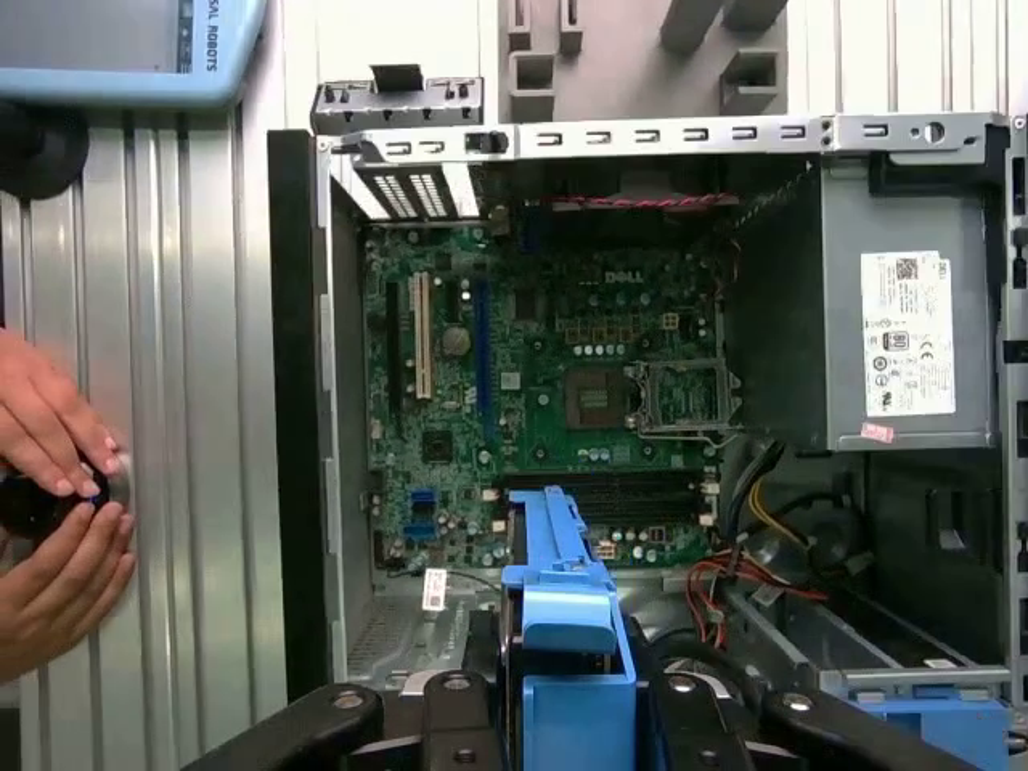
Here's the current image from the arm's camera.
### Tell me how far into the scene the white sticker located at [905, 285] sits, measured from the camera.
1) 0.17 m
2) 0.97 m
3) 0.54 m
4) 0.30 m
4

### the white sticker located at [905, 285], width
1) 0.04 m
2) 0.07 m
1

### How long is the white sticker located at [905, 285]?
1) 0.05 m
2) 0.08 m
2

